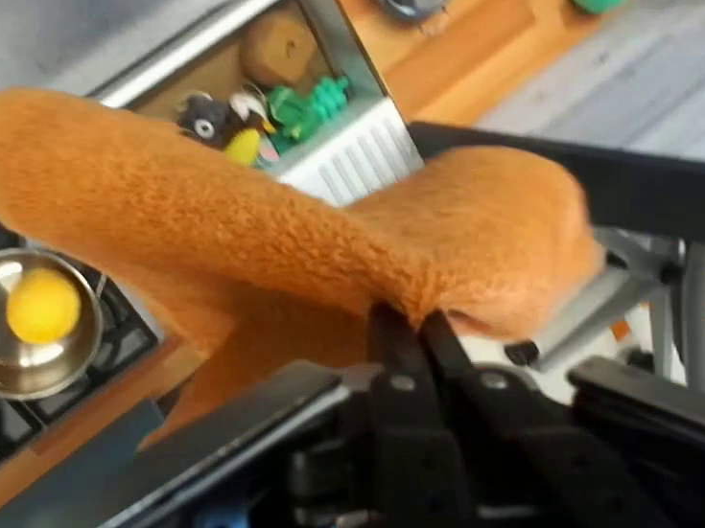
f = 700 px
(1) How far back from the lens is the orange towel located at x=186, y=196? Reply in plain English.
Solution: Looks like 16.4 centimeters.
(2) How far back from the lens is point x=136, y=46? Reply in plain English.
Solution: Looks like 122.7 centimeters.
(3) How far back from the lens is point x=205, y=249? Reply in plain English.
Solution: Looks like 16.8 centimeters.
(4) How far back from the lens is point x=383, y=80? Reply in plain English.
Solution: Looks like 74.8 centimeters.
